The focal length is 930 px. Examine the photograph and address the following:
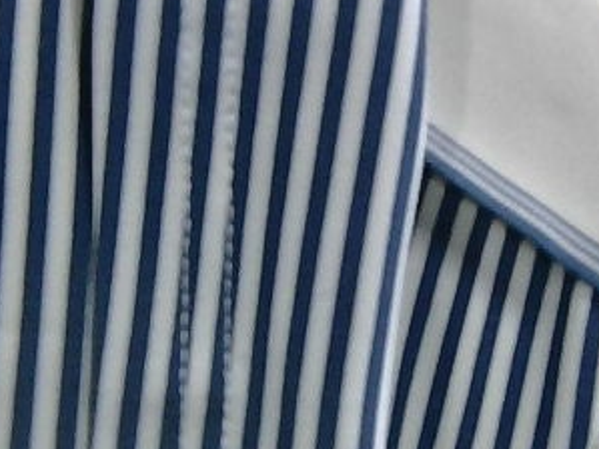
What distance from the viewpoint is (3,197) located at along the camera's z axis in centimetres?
13.6

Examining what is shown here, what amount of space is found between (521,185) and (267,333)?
0.046 meters

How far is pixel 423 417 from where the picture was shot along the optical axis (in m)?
0.146

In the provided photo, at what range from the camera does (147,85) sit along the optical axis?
136mm

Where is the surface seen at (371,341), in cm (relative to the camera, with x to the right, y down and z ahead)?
(1.0, 1.7, 13.3)

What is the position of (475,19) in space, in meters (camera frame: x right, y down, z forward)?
(0.028, -0.032, 0.146)

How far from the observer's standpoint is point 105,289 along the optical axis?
5.32 inches

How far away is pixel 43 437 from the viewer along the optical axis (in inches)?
5.30

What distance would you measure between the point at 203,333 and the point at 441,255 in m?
0.040

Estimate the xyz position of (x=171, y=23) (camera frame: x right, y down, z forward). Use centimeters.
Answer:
(-1.8, -2.8, 13.4)

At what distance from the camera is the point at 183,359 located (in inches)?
5.28

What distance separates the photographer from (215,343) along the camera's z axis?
0.440ft

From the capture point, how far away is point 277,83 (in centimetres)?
13.4

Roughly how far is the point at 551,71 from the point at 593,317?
0.129 ft

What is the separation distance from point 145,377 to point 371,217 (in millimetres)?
40

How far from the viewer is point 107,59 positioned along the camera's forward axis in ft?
0.446
